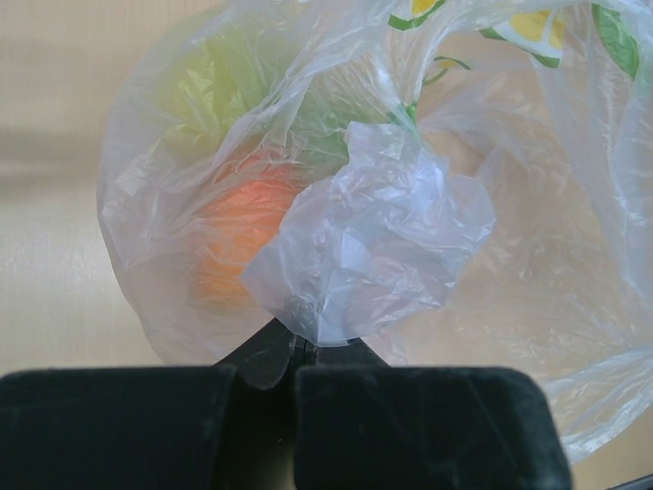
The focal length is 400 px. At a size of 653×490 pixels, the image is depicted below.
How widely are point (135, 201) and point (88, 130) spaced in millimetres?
83

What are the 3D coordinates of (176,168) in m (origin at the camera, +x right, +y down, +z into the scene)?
(-0.087, -0.046, 0.225)

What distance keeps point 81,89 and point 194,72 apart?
0.098 meters

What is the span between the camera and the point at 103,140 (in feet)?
0.825

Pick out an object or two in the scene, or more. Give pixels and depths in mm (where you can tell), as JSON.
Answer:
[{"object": "green mass", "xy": [219, 97], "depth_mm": 222}, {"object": "plastic bag", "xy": [388, 204]}]

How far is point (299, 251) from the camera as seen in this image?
0.351 ft

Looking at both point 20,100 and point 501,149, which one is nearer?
point 20,100

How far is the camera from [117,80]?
0.895ft

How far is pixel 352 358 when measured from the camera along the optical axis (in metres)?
0.082

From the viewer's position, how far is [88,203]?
0.836 ft

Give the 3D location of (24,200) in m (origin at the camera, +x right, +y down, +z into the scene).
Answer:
(-0.187, -0.031, 0.242)

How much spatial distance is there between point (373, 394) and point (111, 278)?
10.34 inches

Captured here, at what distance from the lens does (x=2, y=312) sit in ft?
0.754

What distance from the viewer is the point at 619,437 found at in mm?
401

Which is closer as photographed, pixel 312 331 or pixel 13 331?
pixel 312 331

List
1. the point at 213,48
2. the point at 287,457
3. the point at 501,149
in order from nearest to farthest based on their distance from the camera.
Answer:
the point at 287,457
the point at 213,48
the point at 501,149

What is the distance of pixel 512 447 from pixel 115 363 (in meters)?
0.268

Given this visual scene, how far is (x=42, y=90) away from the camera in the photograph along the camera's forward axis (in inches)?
10.03
